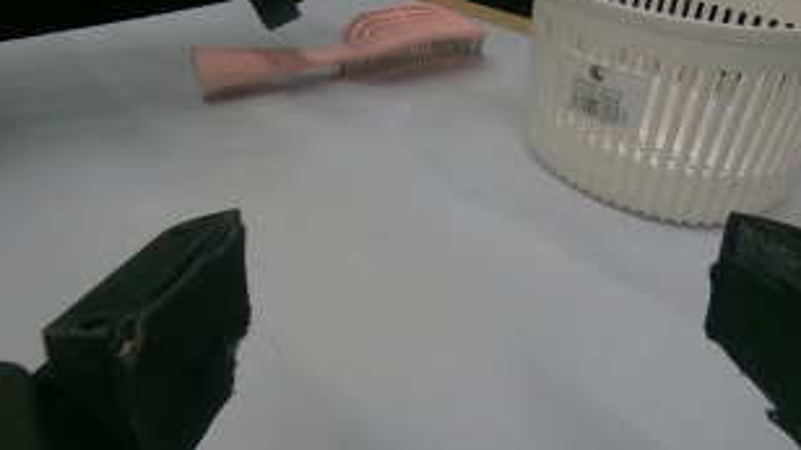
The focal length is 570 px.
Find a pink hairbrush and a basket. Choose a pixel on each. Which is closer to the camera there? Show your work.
Pink hairbrush: at (404, 37), depth ≈ 42.7 cm
Basket: at (698, 55), depth ≈ 23.0 cm
Depths: 23.0 < 42.7
Closer: basket
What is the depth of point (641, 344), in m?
0.217
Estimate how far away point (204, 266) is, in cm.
7.4
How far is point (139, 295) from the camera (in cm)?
6.5
